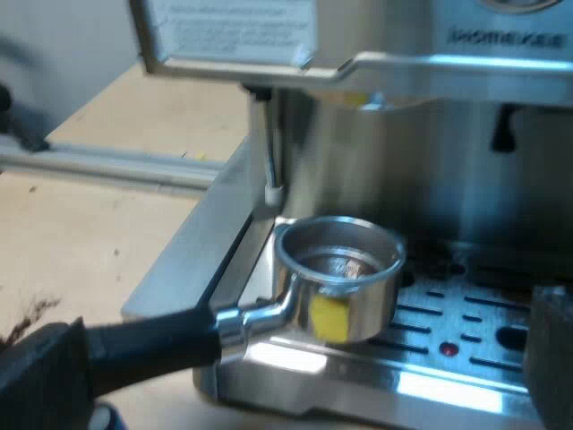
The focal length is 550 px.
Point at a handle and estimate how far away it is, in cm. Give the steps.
Pixel: (130, 353)
Edge pixels: (147, 319), (158, 376)
Size in pixels = √((158 - 147)² + (376 - 319)²) = 58 px
Actual size ≈ 2.3 cm
Depth = focal length × actual size / size in pixels = 550 × 2.3 / 58 = 21.8 cm
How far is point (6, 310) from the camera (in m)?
0.459
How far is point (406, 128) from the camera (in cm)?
35.6
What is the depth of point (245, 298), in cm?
37.3
